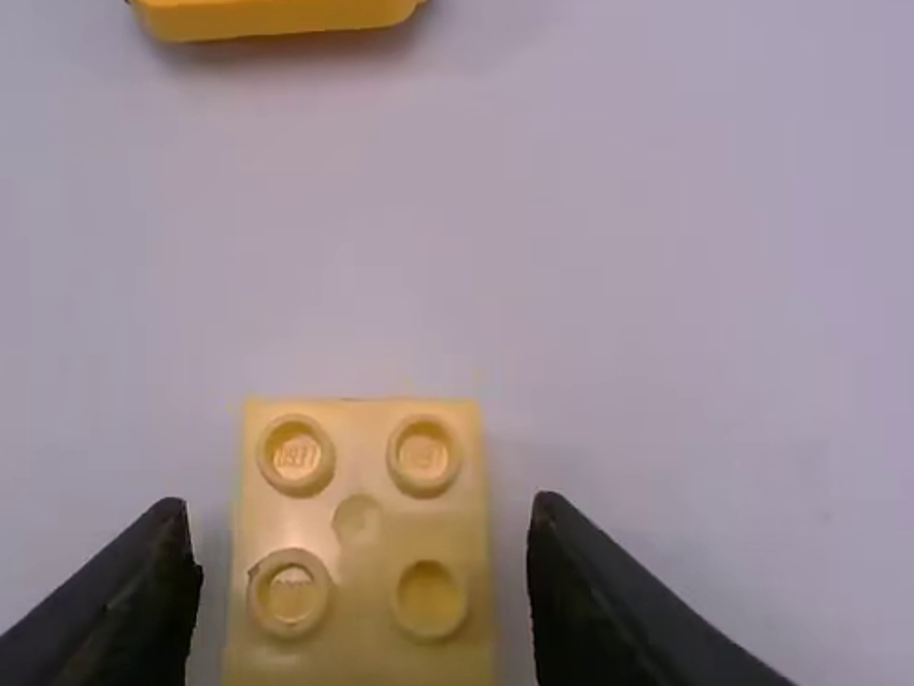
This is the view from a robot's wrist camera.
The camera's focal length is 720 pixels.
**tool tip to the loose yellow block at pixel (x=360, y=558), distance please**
11 mm

